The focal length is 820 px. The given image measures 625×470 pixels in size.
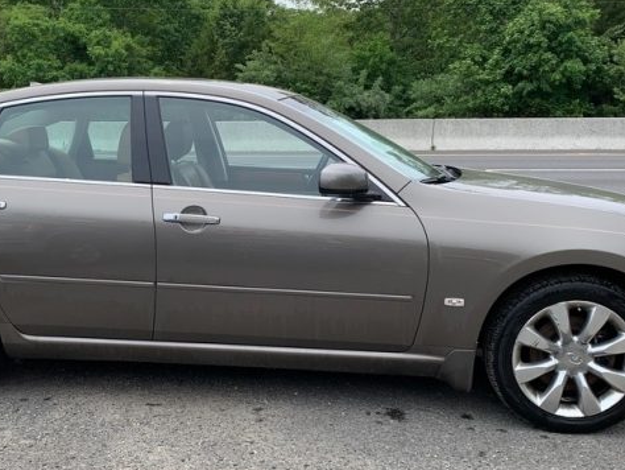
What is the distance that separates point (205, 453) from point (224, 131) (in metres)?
1.59

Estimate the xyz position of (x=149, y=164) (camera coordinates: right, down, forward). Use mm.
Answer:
(-790, -343, 3915)

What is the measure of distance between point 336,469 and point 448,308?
0.90 metres

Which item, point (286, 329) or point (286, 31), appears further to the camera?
point (286, 31)

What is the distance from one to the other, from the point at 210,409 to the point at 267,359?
376mm

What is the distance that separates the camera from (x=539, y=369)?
3.76 meters

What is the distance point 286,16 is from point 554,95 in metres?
12.8

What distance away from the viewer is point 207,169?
3.97 metres

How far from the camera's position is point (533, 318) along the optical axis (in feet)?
12.3

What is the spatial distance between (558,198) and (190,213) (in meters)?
1.72

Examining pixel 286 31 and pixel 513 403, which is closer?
pixel 513 403

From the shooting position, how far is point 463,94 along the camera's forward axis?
27.5 m

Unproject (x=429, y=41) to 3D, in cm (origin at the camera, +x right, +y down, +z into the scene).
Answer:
(481, -804, 3479)

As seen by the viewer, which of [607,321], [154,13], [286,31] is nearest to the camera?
[607,321]

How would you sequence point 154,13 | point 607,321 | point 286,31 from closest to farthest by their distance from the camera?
point 607,321
point 286,31
point 154,13

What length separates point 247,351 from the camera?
387cm

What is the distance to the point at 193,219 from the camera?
12.4ft

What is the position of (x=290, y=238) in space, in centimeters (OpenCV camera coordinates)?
(-10, 2, 376)

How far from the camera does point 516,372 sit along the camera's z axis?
3771 mm

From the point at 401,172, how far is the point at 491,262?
2.01ft

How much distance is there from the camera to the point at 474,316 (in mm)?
3766

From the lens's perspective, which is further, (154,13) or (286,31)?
(154,13)

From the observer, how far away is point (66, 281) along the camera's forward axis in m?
3.85
